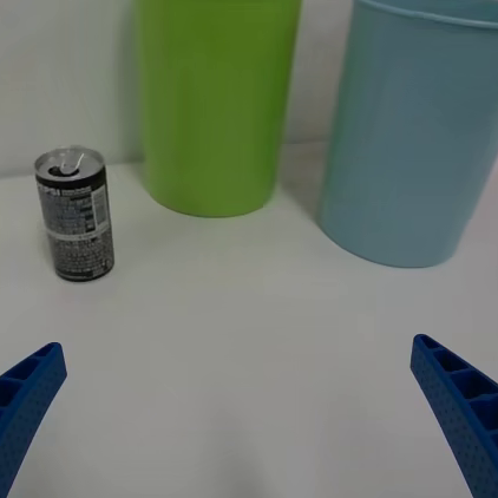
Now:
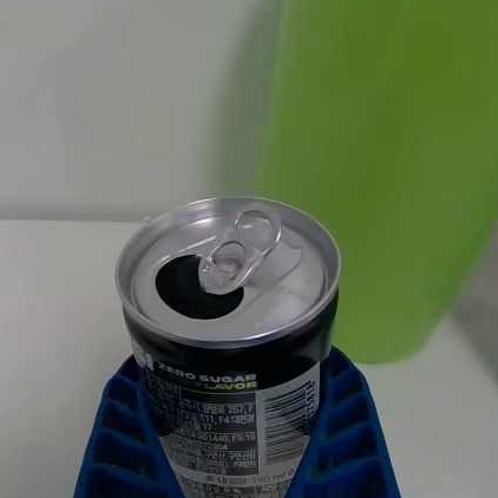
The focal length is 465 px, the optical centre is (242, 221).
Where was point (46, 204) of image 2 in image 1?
[12, 162]
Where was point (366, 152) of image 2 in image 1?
[192, 81]
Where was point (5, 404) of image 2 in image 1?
[16, 258]
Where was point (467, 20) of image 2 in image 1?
[216, 5]
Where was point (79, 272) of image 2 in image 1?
hidden
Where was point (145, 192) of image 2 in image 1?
[79, 144]
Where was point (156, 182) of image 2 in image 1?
[85, 135]
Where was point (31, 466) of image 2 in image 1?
[40, 278]
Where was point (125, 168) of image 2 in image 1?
[62, 128]
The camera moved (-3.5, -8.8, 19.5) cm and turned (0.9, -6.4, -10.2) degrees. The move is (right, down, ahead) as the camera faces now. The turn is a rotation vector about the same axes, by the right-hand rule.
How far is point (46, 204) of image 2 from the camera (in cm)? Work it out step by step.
Same point in image 1: (12, 162)
Lens distortion: small
Without the rotation = (12, 162) rotated by (-0.9, 6.4, 10.2) degrees = (86, 138)
Shift in y = 138 - 204 = -66 px
Pixels from centre = 138 - 221 = -83 px
Depth = (focal length * move down - pixels from centre * move ahead) / shift = (465 * (-8.8) - (-83) * 19.5) / (-66) = (-4092 - (-1618.5)) / (-66) = -2473.5 / (-66) = 37.5 cm
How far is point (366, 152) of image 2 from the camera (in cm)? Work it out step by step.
Same point in image 1: (192, 81)
Lens distortion: small
Without the rotation = (192, 81) rotated by (-0.9, 6.4, 10.2) degrees = (269, 87)
Shift in x = 269 - 366 = -97 px
Pixels from centre = 269 - 242 = 27 px
Depth = (focal length * move right - pixels from centre * move ahead) / shift = (465 * (-3.5) - 27 * 19.5) / (-97) = (-1627.5 - 526.5) / (-97) = -2154 / (-97) = 22.2 cm
